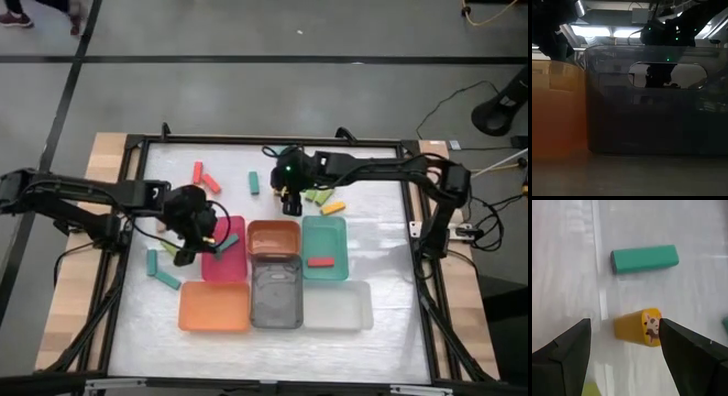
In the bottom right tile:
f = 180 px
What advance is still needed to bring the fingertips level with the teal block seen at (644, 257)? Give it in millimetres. 103 millimetres.
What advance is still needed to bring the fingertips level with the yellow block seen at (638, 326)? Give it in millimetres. 17 millimetres.
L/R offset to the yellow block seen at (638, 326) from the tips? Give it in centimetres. Right 1.3 centimetres.
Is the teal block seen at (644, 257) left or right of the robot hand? Right.
